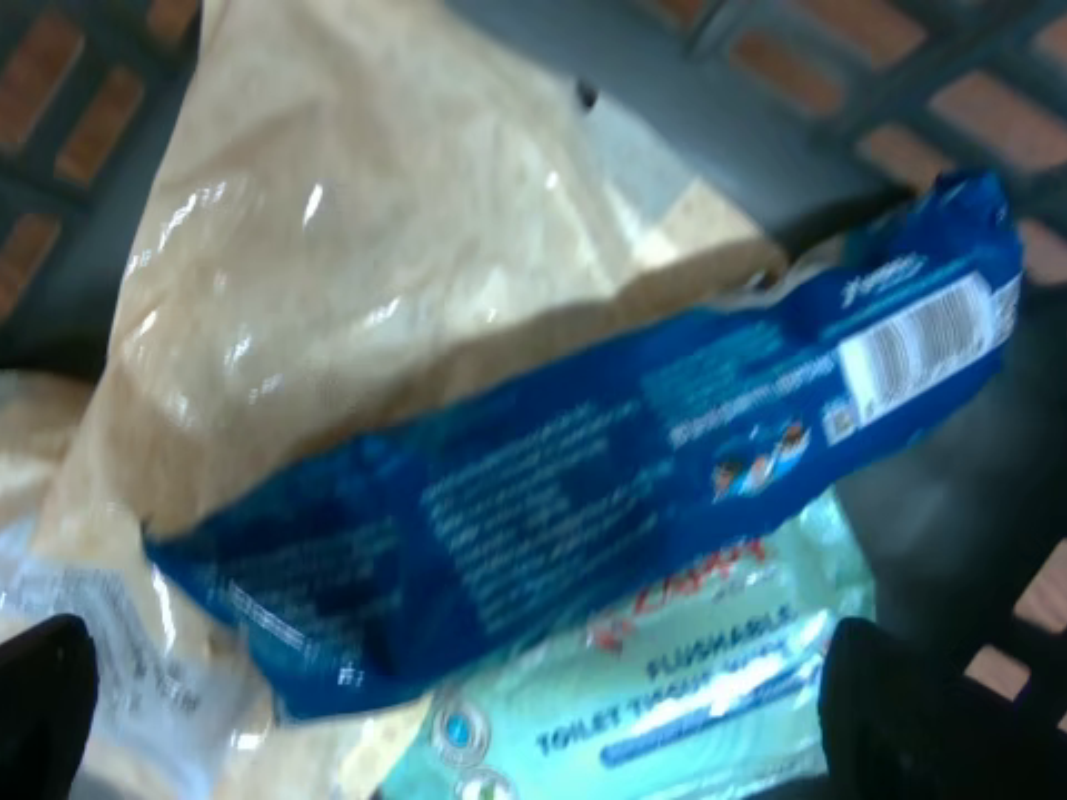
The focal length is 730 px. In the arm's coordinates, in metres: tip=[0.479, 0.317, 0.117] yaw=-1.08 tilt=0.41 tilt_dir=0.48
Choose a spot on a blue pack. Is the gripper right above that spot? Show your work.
Blue pack: at (441, 541)
Where the gripper would land: (440, 574)
Error right in the image ≈ 0.001 m
Error up in the image ≈ 0.005 m
Image right, in the arm's axes = (cos(yaw), sin(yaw)) = (cos(-1.08), sin(-1.08)) = (0.471, -0.882)
Image up, in the arm's axes = (-sin(yaw), cos(yaw)) = (0.882, 0.471)
Move = error right × image right + error up × image up = 0.001 × (0.471, -0.882) + 0.005 × (0.882, 0.471) = (0.005, 0.001) m
Goal = tip + move = (0.479, 0.317) + (0.005, 0.001) = (0.484, 0.318) m
Length of the move = √(0.005² + 0.001²) = 0.005 m
Lined up (within 0.02 m)? 0.005 < 0.02, so yes
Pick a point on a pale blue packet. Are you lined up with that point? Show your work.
Pale blue packet: at (654, 707)
Where the gripper would land: (440, 574)
Error right in the image ≈ 0.047 m
Error up in the image ≈ -0.037 m
Image right, in the arm's axes = (cos(yaw), sin(yaw)) = (cos(-1.08), sin(-1.08)) = (0.471, -0.882)
Image up, in the arm's axes = (-sin(yaw), cos(yaw)) = (0.882, 0.471)
Move = error right × image right + error up × image up = 0.047 × (0.471, -0.882) + (-0.037) × (0.882, 0.471) = (-0.010, -0.059) m
Goal = tip + move = (0.479, 0.317) + (-0.010, -0.059) = (0.469, 0.258) m
Length of the move = √((-0.010)² + (-0.059)²) = 0.060 m
Lined up (within 0.02 m)? 0.060 ≥ 0.02, so no
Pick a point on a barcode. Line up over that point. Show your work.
Barcode: at (930, 341)
Where the gripper would land: (440, 574)
Error right in the image ≈ 0.097 m
Error up in the image ≈ 0.044 m
Image right, in the arm's axes = (cos(yaw), sin(yaw)) = (cos(-1.08), sin(-1.08)) = (0.471, -0.882)
Image up, in the arm's axes = (-sin(yaw), cos(yaw)) = (0.882, 0.471)
Move = error right × image right + error up × image up = 0.097 × (0.471, -0.882) + 0.044 × (0.882, 0.471) = (0.084, -0.065) m
Goal = tip + move = (0.479, 0.317) + (0.084, -0.065) = (0.563, 0.252) m
Length of the move = √(0.084² + (-0.065)²) = 0.106 m
Lined up already (within 0.02 m)? 0.106 ≥ 0.02, so no
